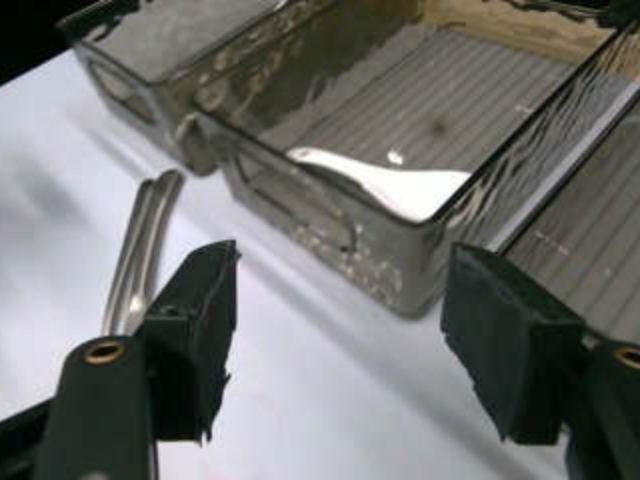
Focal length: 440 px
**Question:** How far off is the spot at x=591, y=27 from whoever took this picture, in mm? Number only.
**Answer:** 316

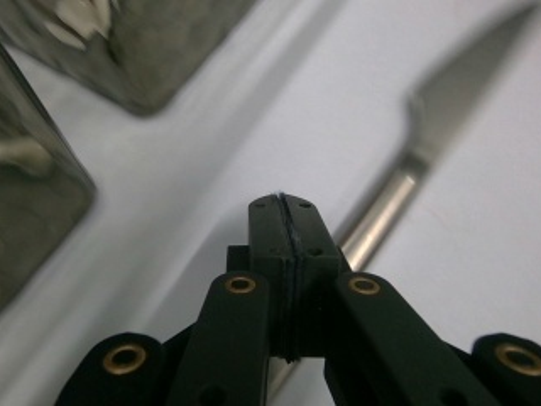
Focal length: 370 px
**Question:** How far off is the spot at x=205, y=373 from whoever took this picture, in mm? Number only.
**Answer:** 49

